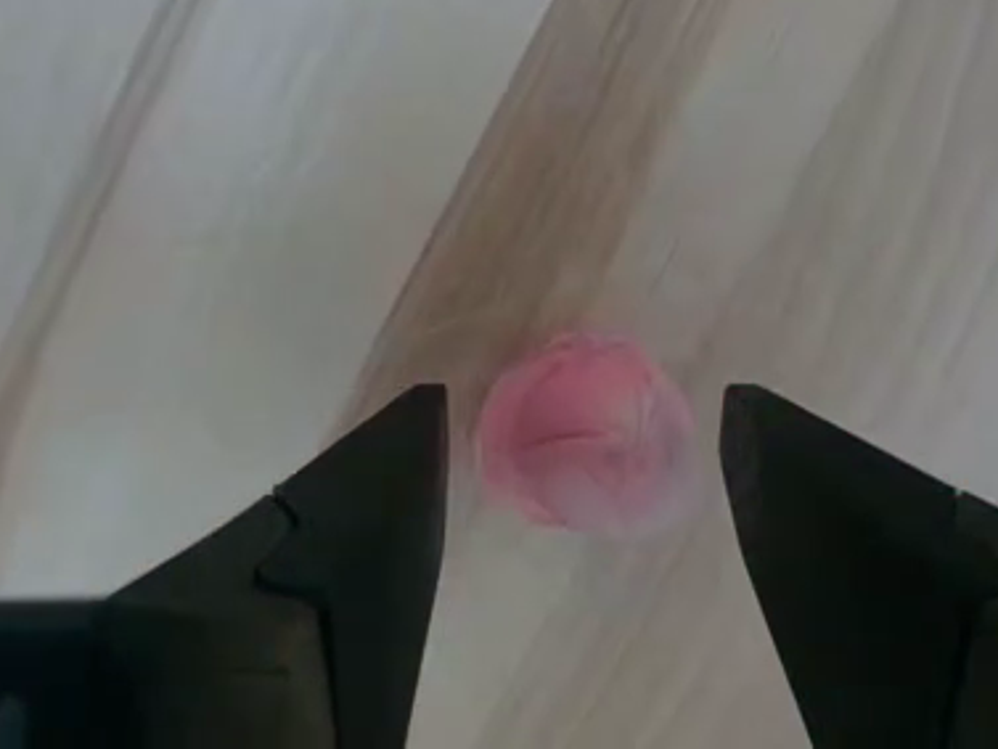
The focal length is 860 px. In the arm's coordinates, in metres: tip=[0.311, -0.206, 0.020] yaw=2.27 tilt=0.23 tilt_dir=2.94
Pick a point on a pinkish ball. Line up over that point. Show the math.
Pinkish ball: pixel (583, 432)
Going straight down, the gripper lands at: (561, 385)
Offset right in the image ≈ 0.003 m
Offset up in the image ≈ -0.006 m
Image right, in the arm's axes = (cos(yaw), sin(yaw)) = (cos(2.27), sin(2.27)) = (-0.644, 0.765)
Image up, in the arm's axes = (-sin(yaw), cos(yaw)) = (-0.765, -0.644)
Move = offset right × image right + offset up × image up = 0.003 × (-0.644, 0.765) + (-0.006) × (-0.765, -0.644) = (0.003, 0.006) m
Goal = tip + move = (0.311, -0.206) + (0.003, 0.006) = (0.314, -0.200) m
Length of the move = √(0.003² + 0.006²) = 0.007 m
Lined up to begin with (within 0.02 m)? 0.007 < 0.02, so yes
